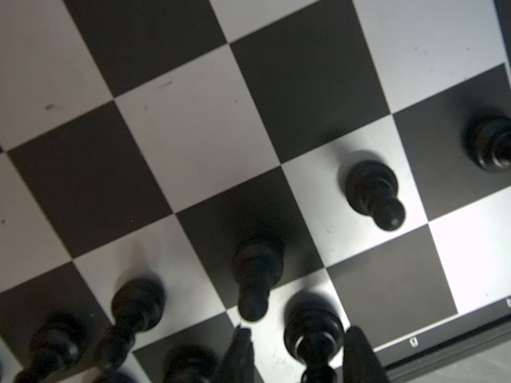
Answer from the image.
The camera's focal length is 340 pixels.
what sideways move puts the gripper in line with the board at pixel 146,37 in millimeters? -> left: 41 mm
What advance is still needed to bring the fingertips level with the board at pixel 146,37 in millimeters? -> 36 mm
vertical gripper-frame offset to the board at pixel 146,37 in millimeters? -> up: 72 mm
